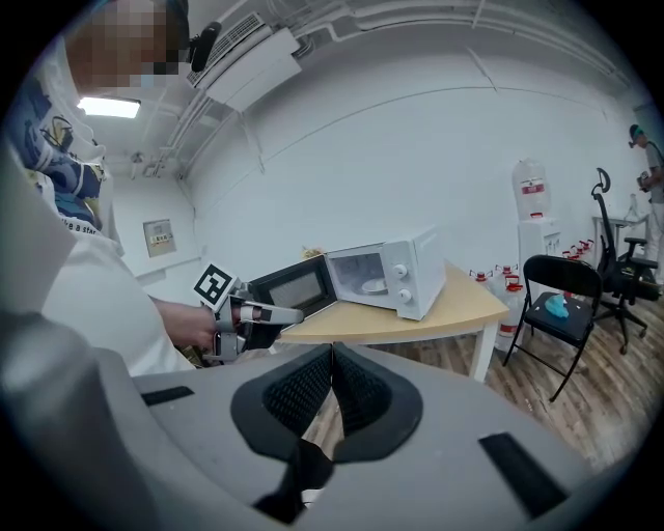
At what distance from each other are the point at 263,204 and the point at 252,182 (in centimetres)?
34.1

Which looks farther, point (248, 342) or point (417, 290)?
point (417, 290)

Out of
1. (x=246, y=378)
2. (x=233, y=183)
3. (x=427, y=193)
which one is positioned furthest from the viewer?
(x=233, y=183)

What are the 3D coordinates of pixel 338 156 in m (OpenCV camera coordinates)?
(0.050, -0.980, 1.238)

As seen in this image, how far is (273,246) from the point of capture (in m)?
1.663

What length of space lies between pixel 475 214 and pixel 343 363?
1.508 metres

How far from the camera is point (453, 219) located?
3.414 ft

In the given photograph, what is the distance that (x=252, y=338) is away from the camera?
0.258 meters

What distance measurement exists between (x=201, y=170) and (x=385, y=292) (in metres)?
3.116

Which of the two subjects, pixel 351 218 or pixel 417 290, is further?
pixel 351 218

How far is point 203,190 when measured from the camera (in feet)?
6.329

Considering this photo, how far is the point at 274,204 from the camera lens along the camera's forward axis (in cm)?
155.5

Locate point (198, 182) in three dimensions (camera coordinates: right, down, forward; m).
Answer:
(-2.221, -1.382, 1.937)

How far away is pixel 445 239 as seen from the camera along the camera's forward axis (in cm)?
109.4

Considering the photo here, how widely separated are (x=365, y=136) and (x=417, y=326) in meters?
1.482

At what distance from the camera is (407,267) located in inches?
15.56

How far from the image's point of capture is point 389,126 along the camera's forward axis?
1.033 metres

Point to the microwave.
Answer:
(389, 275)
